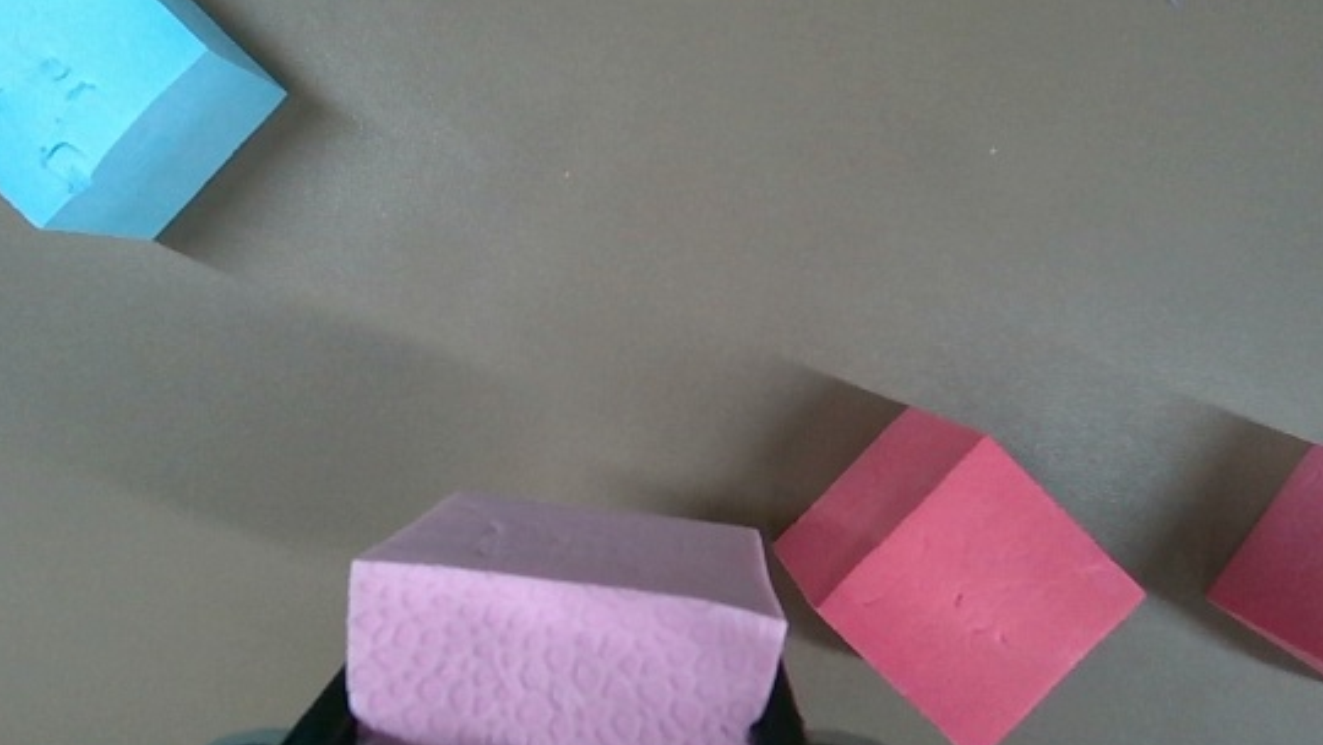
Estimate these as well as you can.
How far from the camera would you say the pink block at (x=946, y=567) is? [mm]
Approximately 236 mm.

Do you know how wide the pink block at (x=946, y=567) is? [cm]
7.9 cm or so.

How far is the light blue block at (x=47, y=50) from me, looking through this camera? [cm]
Depth: 22.4 cm.

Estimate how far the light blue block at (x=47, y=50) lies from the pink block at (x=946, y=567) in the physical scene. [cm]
Just about 25.2 cm.

